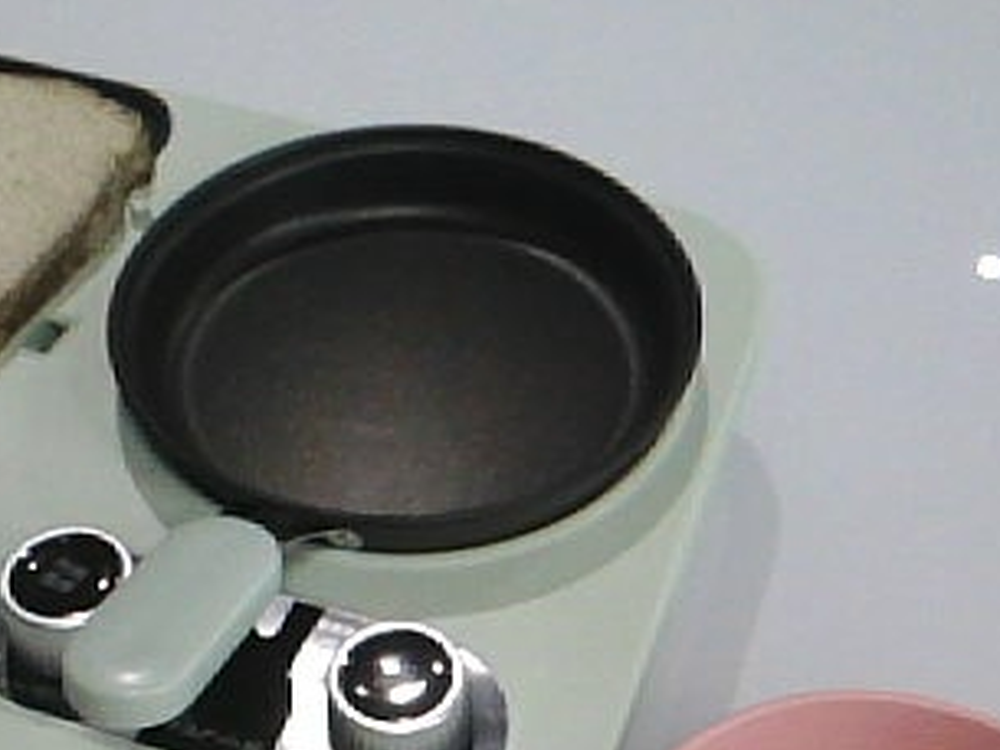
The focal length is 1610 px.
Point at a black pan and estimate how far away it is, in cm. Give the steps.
Location: (401, 335)
Endpoints: (109, 340), (700, 340)
Apparent size = 700 − 109 = 591 px
Actual size ≈ 16.3 cm
Distance from the camera = focal length × actual size / apparent size = 1610 × 16.3 / 591 = 44.4 cm
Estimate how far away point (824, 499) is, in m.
0.512
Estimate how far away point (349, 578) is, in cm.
40.9
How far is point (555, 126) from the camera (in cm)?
64.6
